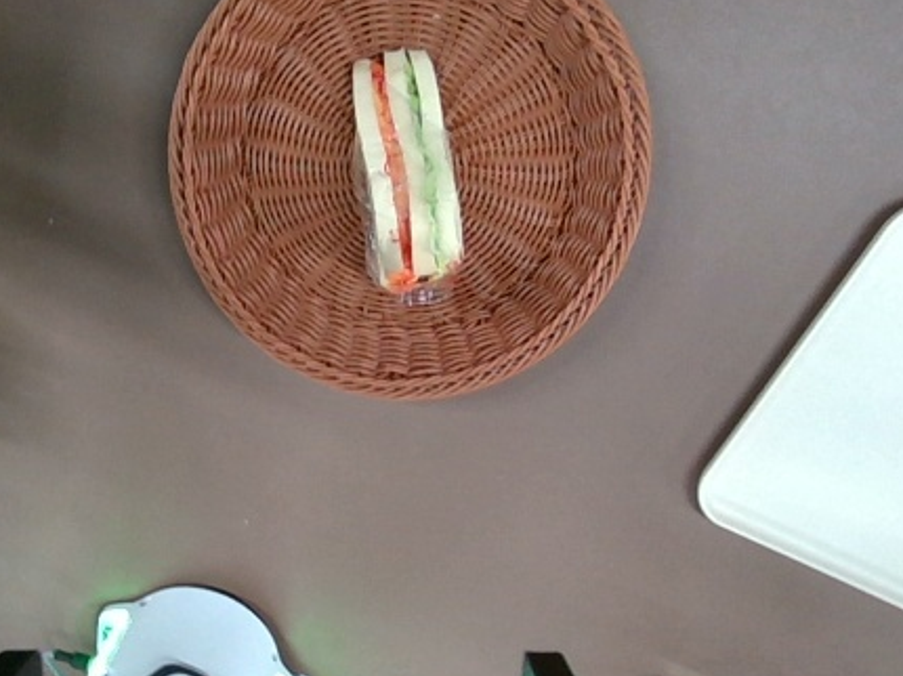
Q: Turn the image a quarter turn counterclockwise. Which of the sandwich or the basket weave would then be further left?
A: the basket weave
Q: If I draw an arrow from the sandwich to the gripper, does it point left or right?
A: left
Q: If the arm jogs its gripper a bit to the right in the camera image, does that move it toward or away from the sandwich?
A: toward
